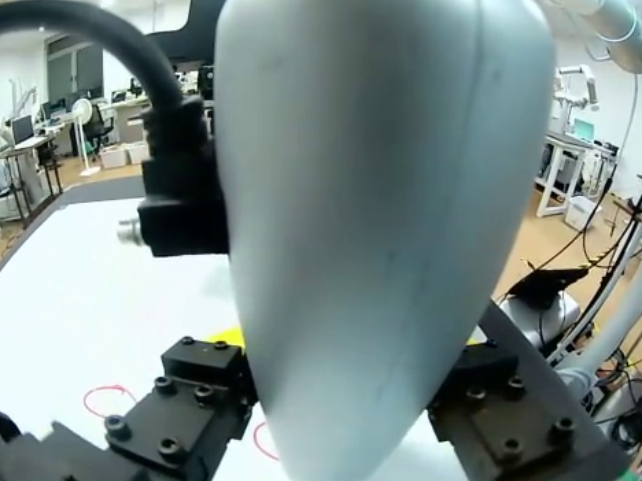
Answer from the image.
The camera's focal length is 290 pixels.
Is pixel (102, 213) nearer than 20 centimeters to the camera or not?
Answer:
no
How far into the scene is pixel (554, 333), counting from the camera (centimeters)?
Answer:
around 70.6 centimeters
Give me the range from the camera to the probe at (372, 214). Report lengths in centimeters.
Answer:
around 4.0 centimeters
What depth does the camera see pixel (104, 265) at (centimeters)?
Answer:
around 26.6 centimeters
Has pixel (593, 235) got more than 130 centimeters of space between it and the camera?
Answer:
yes
